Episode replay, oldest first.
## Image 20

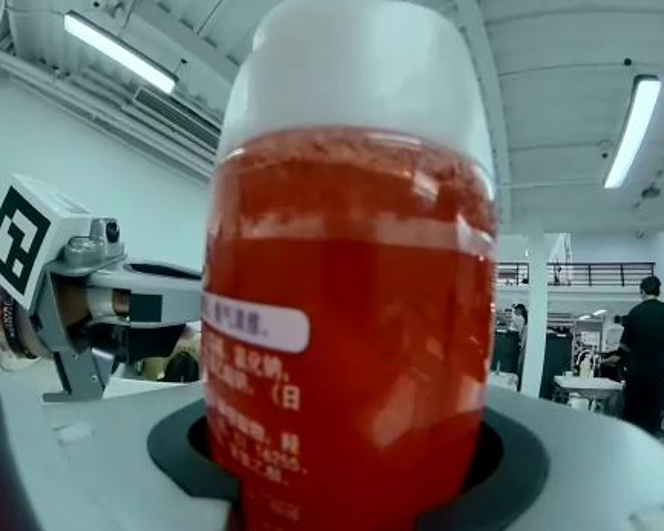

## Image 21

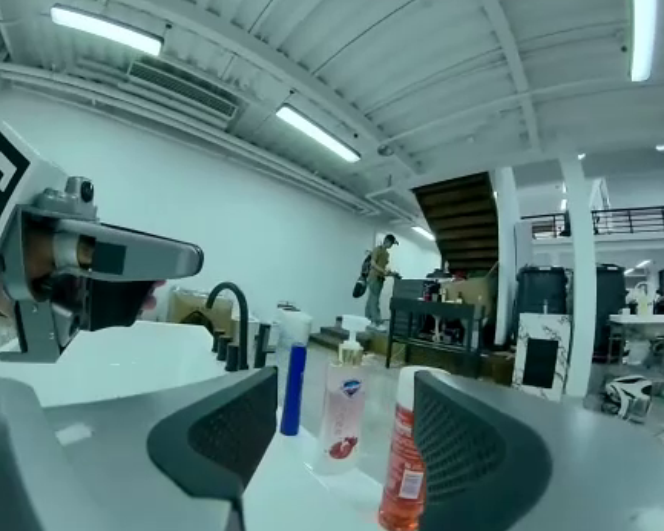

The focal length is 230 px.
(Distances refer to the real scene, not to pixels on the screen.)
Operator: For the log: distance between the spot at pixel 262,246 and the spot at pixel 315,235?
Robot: Roughly 3.0 ft
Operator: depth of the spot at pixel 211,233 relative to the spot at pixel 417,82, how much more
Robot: Roughly 3.5 ft
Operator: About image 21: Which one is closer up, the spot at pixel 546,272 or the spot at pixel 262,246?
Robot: The spot at pixel 546,272
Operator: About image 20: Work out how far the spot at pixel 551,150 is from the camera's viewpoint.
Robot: Roughly 4.5 ft
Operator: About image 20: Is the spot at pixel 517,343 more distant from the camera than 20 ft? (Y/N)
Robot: N
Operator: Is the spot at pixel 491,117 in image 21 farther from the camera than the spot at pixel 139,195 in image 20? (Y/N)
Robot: N
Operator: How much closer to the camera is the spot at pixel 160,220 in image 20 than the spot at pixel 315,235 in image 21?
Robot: 4.3 ft
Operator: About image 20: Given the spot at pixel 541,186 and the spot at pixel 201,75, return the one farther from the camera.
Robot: The spot at pixel 541,186
